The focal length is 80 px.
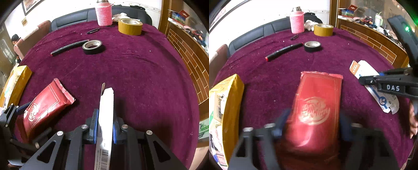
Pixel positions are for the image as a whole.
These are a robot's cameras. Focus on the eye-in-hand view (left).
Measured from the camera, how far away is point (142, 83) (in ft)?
0.485

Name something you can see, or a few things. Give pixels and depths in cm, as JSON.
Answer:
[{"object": "desk", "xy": [130, 68], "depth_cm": 16.8}, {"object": "flat white carton", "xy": [105, 111], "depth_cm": 9.6}]

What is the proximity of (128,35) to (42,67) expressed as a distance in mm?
341

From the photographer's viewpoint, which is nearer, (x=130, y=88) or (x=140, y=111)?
(x=140, y=111)

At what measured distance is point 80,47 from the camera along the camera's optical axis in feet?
0.754

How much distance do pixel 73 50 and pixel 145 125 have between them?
277mm

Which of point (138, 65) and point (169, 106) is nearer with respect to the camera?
point (169, 106)

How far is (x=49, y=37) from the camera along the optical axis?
39.5 cm

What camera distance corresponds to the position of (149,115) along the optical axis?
0.385 ft

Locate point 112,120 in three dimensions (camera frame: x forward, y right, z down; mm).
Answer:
(86, 10, 34)

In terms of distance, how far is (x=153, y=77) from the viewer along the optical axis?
5.96 inches

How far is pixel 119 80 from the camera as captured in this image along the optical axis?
0.511 ft

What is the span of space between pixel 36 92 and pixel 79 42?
0.673 feet

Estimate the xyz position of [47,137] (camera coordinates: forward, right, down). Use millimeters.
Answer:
(97, -97, 82)

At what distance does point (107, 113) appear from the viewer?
0.306ft

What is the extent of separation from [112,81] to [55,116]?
129mm

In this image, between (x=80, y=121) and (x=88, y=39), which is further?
(x=88, y=39)

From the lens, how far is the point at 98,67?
17.6 centimetres
